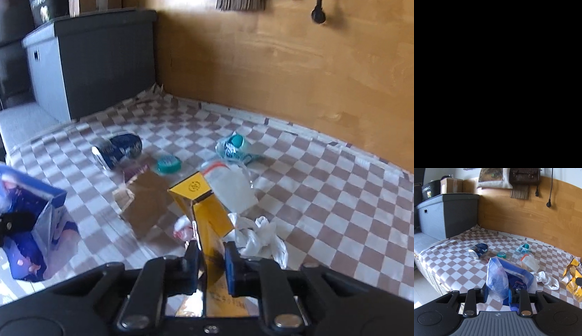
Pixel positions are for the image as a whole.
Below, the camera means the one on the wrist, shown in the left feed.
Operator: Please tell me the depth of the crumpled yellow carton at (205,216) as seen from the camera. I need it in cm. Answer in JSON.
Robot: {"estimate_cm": 14.7}
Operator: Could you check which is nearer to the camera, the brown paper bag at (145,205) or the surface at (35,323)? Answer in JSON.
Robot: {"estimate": "surface at (35,323)"}
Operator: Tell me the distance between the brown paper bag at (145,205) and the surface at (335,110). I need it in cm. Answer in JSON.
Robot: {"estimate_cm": 47.3}
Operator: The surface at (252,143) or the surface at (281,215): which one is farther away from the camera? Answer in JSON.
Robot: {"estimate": "surface at (252,143)"}
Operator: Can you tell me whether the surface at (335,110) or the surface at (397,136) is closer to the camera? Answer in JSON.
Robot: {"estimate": "surface at (397,136)"}
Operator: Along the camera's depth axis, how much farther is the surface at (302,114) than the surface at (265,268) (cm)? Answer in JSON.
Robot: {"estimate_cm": 53.7}
